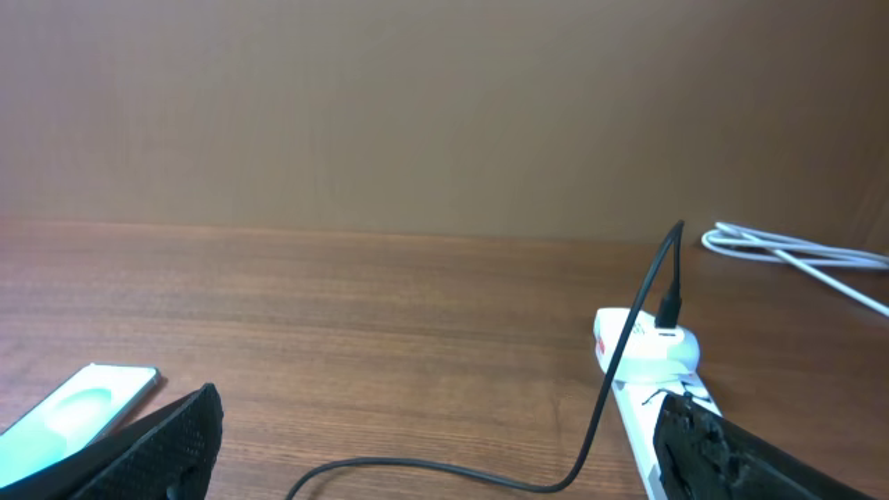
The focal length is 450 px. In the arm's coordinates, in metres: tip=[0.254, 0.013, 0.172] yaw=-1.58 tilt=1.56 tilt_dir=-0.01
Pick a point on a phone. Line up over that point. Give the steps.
Phone: at (103, 390)
Where the gripper would land: below the image
Error right in the image ≈ -0.261 m
Error up in the image ≈ 0.192 m
Image right, in the arm's axes = (cos(yaw), sin(yaw)) = (cos(-1.58), sin(-1.58)) = (-0.009, -1.000)
Image up, in the arm's axes = (-sin(yaw), cos(yaw)) = (1.000, -0.009)
Move = error right * image right + error up * image up = -0.261 * (-0.009, -1.000) + 0.192 * (1.000, -0.009) = (0.194, 0.259) m
Target = tip + move = (0.254, 0.013) + (0.194, 0.259) = (0.448, 0.272) m
Distance to move = sqrt(0.194^2 + 0.259^2) = 0.324 m
Already lined up (within 0.02 m)? 0.324 >= 0.02, so no
